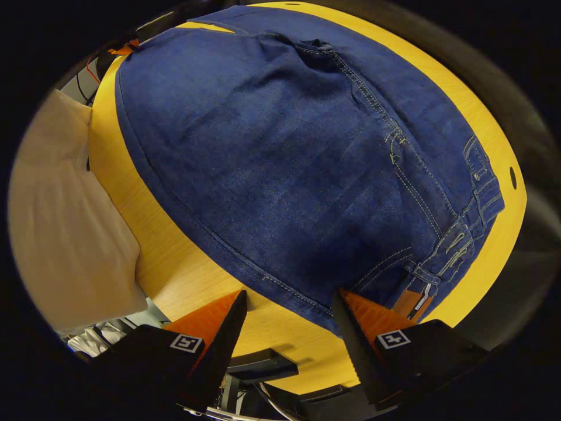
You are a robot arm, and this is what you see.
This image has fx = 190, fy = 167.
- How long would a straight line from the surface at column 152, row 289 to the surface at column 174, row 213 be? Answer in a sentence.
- I get 3.4 inches.
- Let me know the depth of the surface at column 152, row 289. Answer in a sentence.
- It's 5.1 inches away.
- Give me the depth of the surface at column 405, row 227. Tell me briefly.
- About 5.1 inches from the camera.
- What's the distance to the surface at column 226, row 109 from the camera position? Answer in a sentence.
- It's 5.0 inches away.
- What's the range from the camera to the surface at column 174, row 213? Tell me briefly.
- About 5.1 inches.
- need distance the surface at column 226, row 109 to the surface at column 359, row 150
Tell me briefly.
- Best guess: 4.3 inches.
